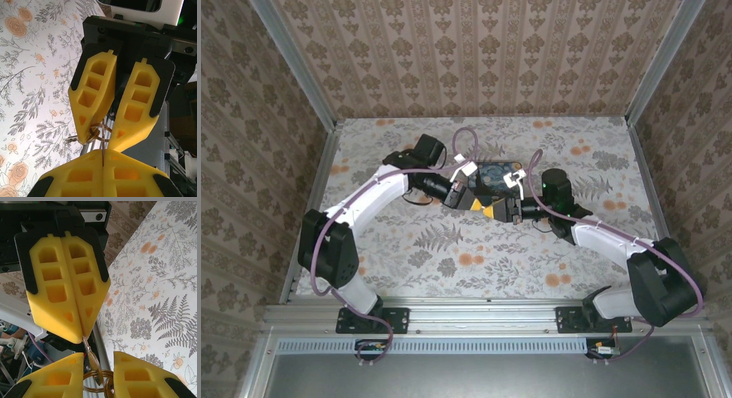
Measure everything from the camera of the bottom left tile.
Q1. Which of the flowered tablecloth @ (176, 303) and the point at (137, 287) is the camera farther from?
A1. I'd go with the point at (137, 287).

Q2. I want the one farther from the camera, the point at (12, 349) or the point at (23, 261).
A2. The point at (12, 349) is deeper.

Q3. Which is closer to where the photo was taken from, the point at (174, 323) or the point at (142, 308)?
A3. Looks like the point at (174, 323).

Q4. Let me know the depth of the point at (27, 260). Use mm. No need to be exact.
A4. 87 mm, roughly.

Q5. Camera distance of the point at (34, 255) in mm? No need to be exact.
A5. Roughly 89 mm from the viewpoint.

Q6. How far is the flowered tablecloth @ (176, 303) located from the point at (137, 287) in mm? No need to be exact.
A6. About 141 mm.

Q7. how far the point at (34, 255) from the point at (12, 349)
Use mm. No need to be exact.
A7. My estimate is 1433 mm.

